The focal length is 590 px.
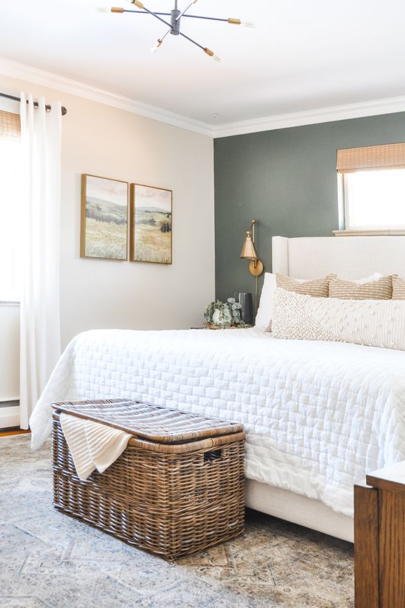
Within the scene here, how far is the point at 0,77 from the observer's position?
4057 millimetres

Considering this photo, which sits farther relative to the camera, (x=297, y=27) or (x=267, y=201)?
(x=267, y=201)

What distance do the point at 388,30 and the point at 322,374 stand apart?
2.37 meters

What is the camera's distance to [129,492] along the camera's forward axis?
2.21 metres

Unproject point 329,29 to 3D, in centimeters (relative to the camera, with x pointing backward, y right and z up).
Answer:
(-347, 75, 162)

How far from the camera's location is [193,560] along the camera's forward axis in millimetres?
2079

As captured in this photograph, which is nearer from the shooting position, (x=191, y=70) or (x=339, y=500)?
(x=339, y=500)

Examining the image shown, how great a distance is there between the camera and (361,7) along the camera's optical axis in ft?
10.4

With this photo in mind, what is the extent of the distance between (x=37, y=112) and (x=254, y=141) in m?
2.03

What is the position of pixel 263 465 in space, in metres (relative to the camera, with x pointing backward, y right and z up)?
(-2.29, 0.23, -0.62)

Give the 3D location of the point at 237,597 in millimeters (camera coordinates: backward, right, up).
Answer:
(-1814, 106, -885)

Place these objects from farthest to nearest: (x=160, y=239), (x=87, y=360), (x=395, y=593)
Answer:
1. (x=160, y=239)
2. (x=87, y=360)
3. (x=395, y=593)

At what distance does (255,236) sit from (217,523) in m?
3.50

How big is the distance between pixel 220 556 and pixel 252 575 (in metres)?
0.18

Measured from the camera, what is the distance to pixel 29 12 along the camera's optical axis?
3.29 meters

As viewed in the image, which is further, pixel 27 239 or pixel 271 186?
pixel 271 186

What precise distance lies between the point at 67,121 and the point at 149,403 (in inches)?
102

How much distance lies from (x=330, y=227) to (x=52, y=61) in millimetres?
2515

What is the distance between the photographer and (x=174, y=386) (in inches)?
105

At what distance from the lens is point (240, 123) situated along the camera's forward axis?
5408 millimetres

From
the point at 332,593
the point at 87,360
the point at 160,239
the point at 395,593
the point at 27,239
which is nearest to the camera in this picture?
the point at 395,593

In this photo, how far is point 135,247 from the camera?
490 cm

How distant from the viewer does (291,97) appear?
469 centimetres
